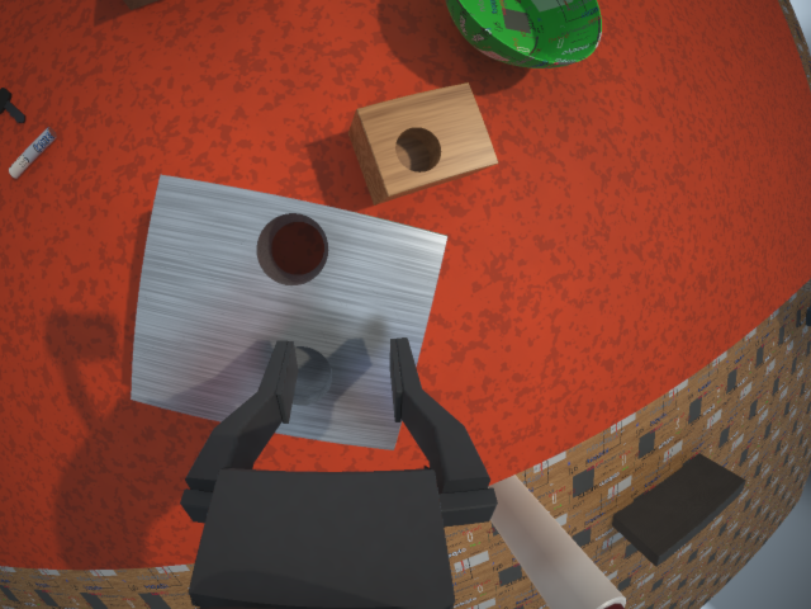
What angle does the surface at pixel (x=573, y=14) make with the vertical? Around 23°
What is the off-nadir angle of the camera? Around 16°
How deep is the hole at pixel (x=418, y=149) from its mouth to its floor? Around 2.0 centimeters
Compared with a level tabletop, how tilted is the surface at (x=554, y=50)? Around 59°
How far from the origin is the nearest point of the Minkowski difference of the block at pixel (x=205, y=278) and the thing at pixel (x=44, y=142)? Around 12.0 centimeters
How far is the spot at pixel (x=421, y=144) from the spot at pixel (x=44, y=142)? Around 24.9 centimeters
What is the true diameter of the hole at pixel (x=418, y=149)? Around 2.4 centimeters
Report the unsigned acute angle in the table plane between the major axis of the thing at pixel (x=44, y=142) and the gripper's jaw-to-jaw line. Around 31°
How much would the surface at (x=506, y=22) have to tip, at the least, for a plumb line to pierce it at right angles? Around 0°
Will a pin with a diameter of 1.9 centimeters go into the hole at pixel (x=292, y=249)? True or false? True
